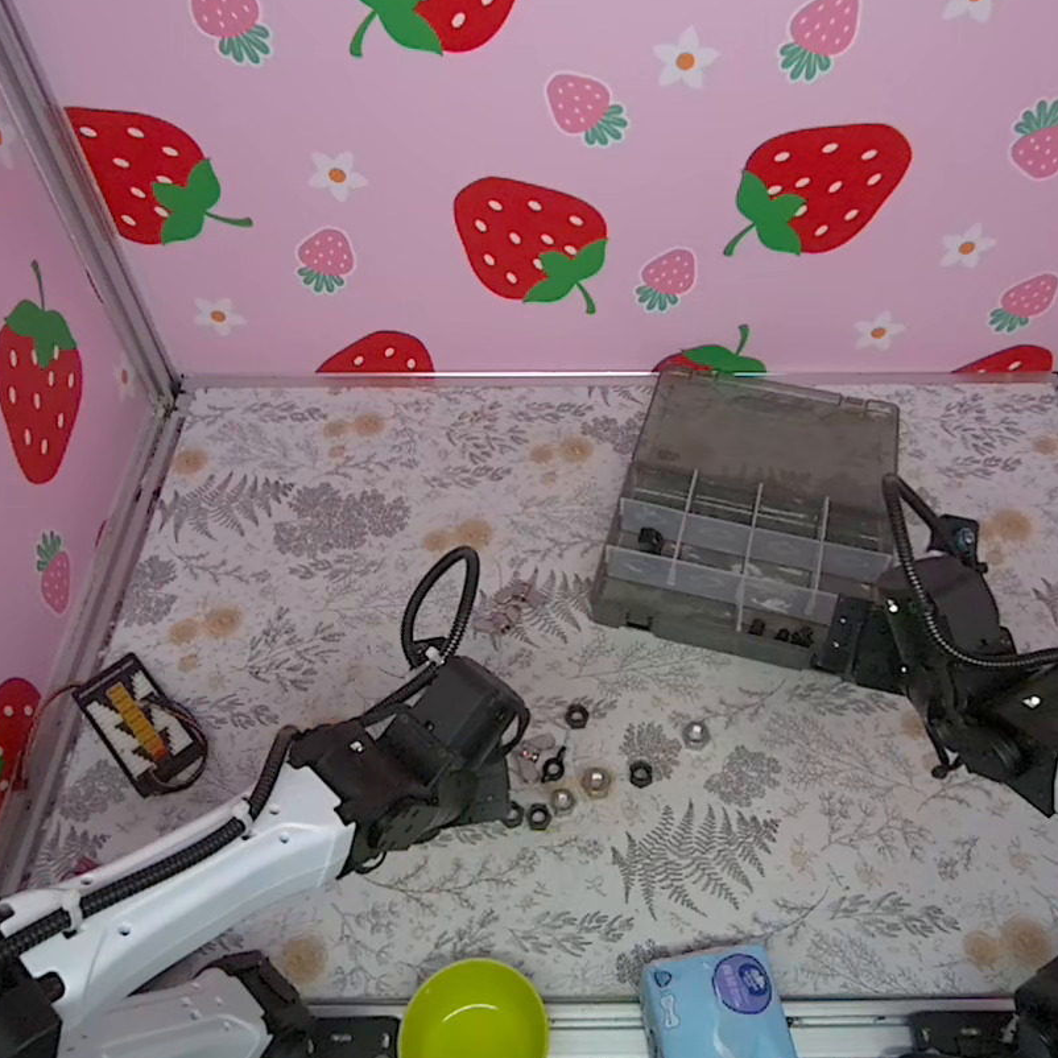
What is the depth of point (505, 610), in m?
1.02
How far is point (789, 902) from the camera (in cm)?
84.0
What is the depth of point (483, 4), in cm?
91.4
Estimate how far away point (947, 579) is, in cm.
63.8
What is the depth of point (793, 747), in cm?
92.7
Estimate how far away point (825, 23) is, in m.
0.93
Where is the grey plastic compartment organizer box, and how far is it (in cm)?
(763, 486), 114.9 cm
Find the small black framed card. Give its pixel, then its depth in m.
(133, 718), 0.926 m
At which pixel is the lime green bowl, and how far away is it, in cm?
(475, 1036), 76.3 cm
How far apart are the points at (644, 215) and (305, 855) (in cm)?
78.6
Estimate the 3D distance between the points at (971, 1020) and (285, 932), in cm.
56.9
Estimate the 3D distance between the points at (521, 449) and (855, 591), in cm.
50.0
